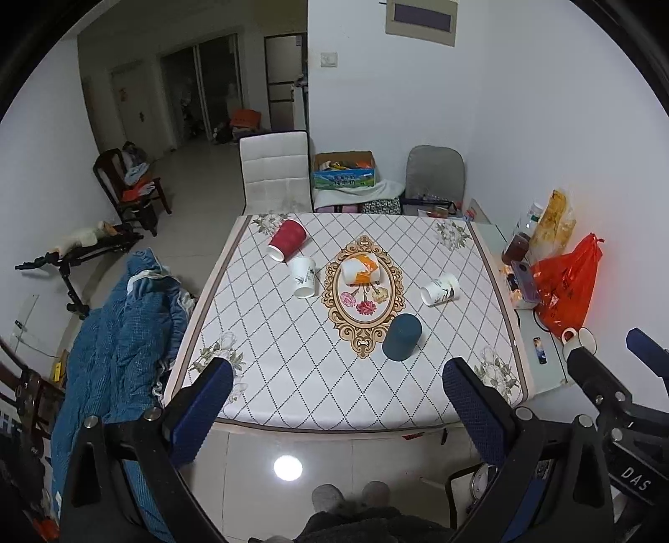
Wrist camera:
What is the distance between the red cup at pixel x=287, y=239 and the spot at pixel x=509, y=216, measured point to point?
around 98.6 cm
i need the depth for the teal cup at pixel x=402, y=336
around 46.9 cm
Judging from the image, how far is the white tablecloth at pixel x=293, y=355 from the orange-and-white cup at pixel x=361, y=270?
around 25.7 cm
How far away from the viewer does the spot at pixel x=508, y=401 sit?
around 44.6 cm
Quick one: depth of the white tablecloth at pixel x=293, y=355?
around 53.9 cm
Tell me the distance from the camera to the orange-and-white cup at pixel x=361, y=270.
around 62.5 cm
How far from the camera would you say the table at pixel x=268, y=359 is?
around 53.0 cm
